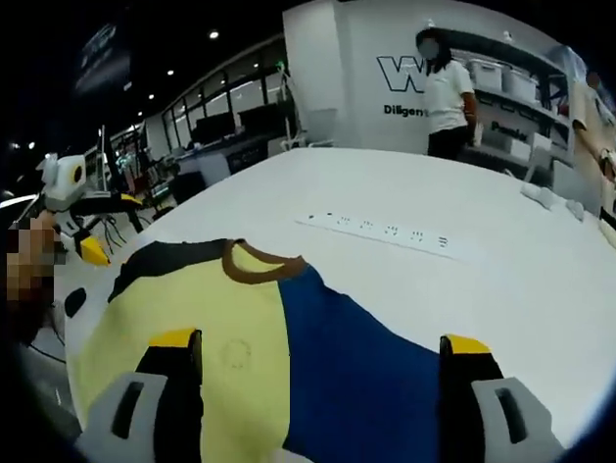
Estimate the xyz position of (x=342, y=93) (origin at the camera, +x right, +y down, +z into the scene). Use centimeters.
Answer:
(35.4, -151.3, 187.7)

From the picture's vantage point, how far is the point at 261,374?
0.150m

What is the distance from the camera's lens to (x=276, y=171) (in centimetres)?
68.4

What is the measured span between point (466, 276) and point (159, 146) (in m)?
6.993

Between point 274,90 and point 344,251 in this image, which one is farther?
point 274,90

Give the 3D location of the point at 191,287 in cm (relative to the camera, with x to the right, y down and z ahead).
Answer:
(-17.0, 7.9, 25.8)

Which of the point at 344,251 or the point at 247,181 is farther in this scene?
the point at 247,181

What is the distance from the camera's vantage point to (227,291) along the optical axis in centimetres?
24.4

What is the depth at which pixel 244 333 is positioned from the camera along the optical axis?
0.627 feet

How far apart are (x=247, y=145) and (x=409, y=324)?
2.215 m

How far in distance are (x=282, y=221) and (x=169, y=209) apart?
121.27 inches

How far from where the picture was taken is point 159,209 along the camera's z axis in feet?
9.520

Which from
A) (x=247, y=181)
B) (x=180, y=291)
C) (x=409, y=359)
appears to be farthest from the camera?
(x=247, y=181)

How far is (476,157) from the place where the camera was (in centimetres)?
148.9

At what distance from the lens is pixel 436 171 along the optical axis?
0.537 m

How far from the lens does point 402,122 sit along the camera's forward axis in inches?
77.04

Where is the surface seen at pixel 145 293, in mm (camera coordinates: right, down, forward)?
(-271, 98, 252)

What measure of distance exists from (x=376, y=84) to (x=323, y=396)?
8.621 feet

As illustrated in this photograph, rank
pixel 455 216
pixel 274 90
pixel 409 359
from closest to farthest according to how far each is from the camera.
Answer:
pixel 409 359 < pixel 455 216 < pixel 274 90

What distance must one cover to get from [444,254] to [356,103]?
2.451 meters

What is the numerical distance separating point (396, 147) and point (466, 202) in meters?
2.139

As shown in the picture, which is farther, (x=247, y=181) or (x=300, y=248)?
(x=247, y=181)

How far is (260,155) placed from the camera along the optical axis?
2.160 m
